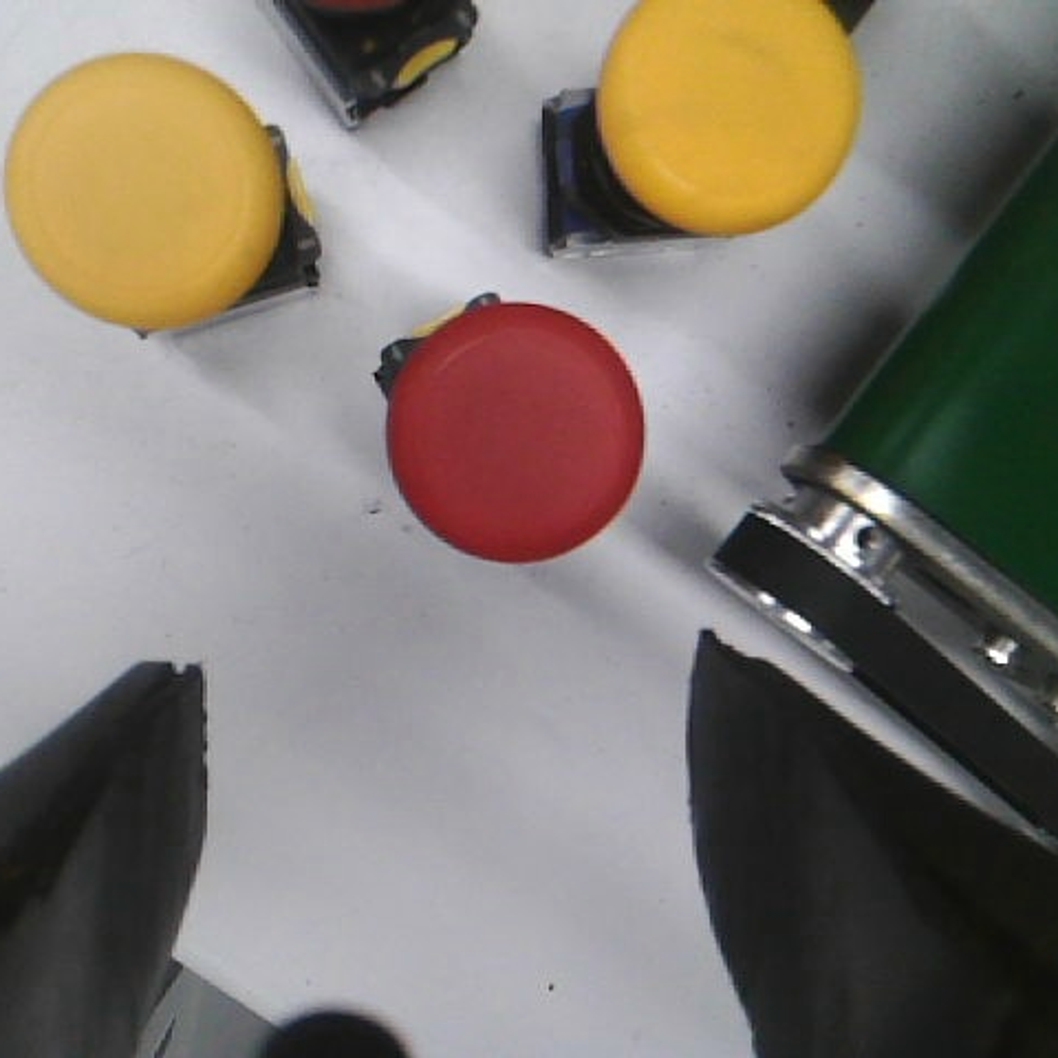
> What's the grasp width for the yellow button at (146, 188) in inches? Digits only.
1.5
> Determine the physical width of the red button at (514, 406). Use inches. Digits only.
1.5
